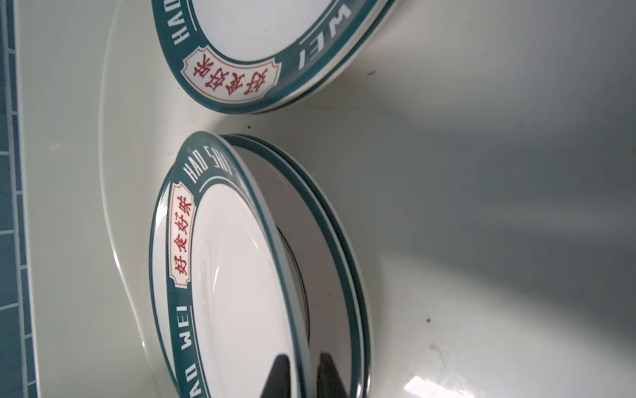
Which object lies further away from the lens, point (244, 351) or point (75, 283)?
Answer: point (75, 283)
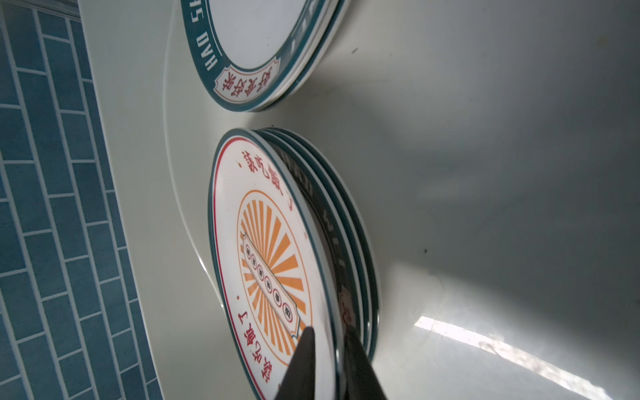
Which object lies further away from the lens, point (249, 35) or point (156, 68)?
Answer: point (156, 68)
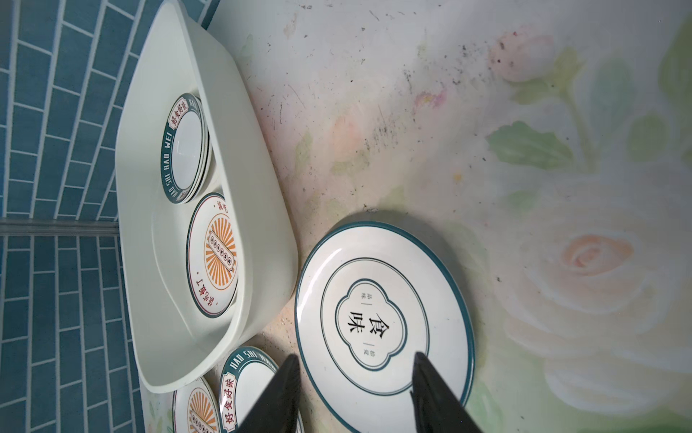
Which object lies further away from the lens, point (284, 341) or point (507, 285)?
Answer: point (284, 341)
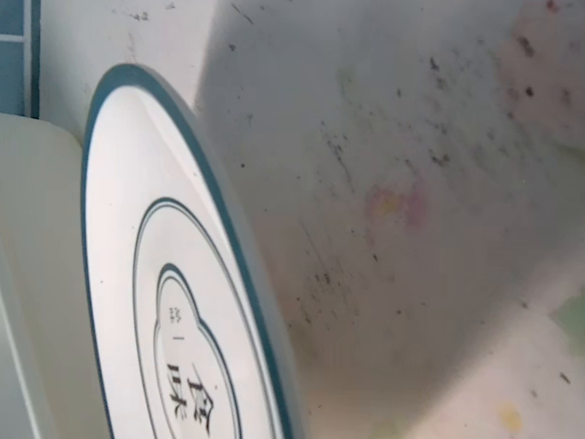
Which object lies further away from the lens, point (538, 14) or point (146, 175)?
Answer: point (146, 175)
